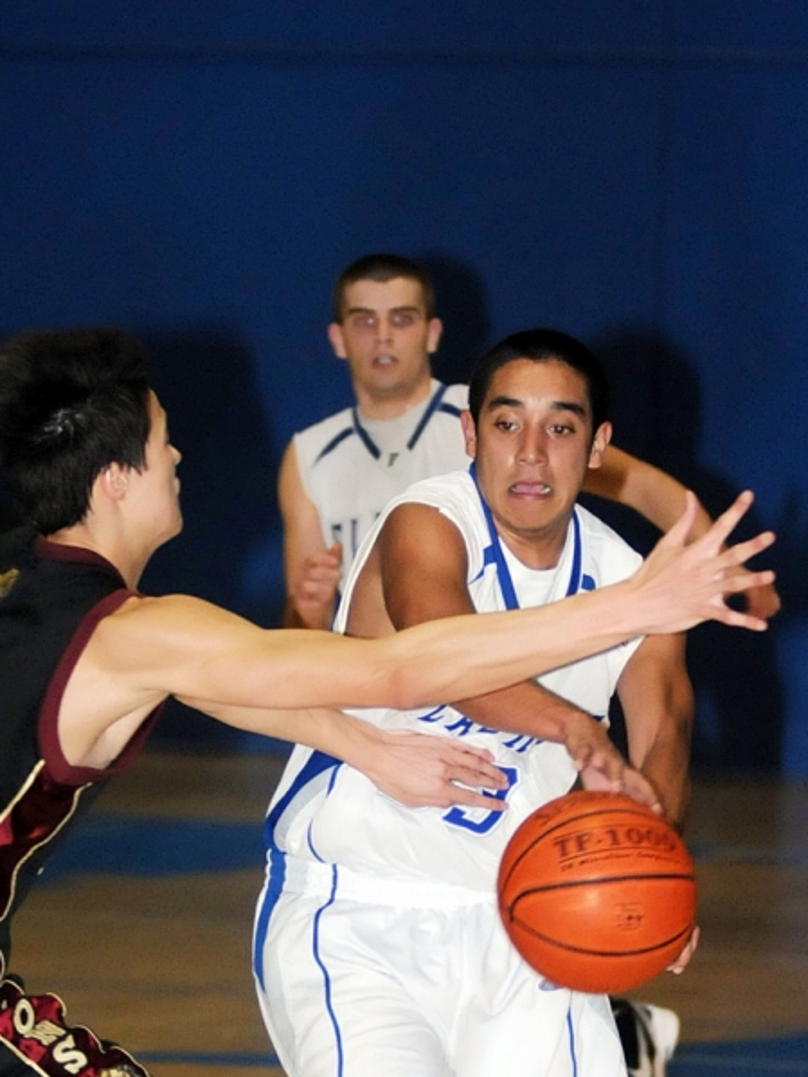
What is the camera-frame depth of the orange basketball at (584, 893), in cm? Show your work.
Opposite edges: (593, 790), (593, 994)
Real size across the line of sight: about 27.9 cm
Apparent size = 994 - 790 = 204 px
Focal length: about 4940 px
Depth = focal length * real size / apparent size = 4940 * 27.9 / 204 = 675.6 cm
